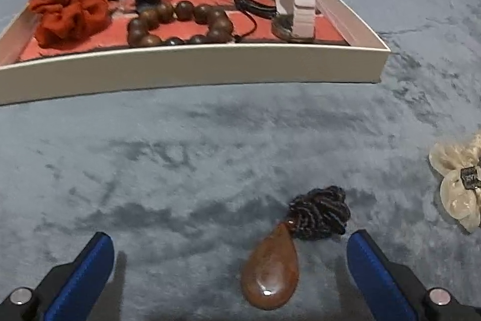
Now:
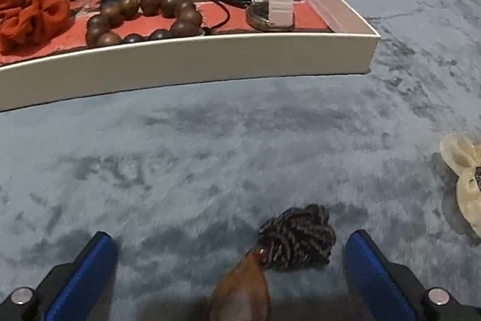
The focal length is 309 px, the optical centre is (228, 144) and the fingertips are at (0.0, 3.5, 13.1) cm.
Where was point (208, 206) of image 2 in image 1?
[245, 186]
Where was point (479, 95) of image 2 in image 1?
[479, 105]
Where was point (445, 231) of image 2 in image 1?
[441, 220]
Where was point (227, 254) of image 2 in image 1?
[261, 225]
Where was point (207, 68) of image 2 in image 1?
[240, 71]
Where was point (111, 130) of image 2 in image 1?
[157, 120]
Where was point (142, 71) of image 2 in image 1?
[182, 70]
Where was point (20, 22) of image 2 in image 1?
[64, 19]
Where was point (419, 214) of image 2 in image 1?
[418, 204]
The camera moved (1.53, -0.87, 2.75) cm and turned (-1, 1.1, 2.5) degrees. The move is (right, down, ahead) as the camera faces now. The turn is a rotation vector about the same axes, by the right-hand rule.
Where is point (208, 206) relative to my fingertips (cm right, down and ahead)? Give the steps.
In image 1: (245, 186)
Lens distortion: small
Without the rotation = (245, 186) rotated by (1, -1.1, -2.5) degrees = (241, 180)
Shift in x = 241 - 208 = 33 px
Pixels from centre = 241 - 228 = 13 px
Depth = (focal length * move right - pixels from centre * move ahead) / shift = (309 * 1.53 - 13 * 2.75) / 33 = (472.77 - 35.75) / 33 = 437.02 / 33 = 13.2 cm
Right of the camera = (x - centre x) * depth / focal length = (208 - 228) * 13.2 / 309 = -0.9 cm
Down from the camera = (y - centre y) * depth / focal length = (206 - 144) * 13.2 / 309 = 2.6 cm
Offset = (right, down, depth) - fingertips = (-0.9, 2.6, 13.2) - (0.0, 3.5, 13.1) = (-0.9, -0.9, 0.1) cm
Between the fingers? yes
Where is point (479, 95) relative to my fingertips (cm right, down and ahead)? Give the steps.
In image 1: (479, 105)
Lens distortion: too large to triangulate
Depth ~ 21.2 cm
Right of the camera ~ 23.2 cm
Down from the camera ~ -4.6 cm
Offset = (right, down, depth) - fingertips = (23.2, -4.6, 21.2) - (0.0, 3.5, 13.1) = (23.2, -8.1, 8.1) cm
Between the fingers? no
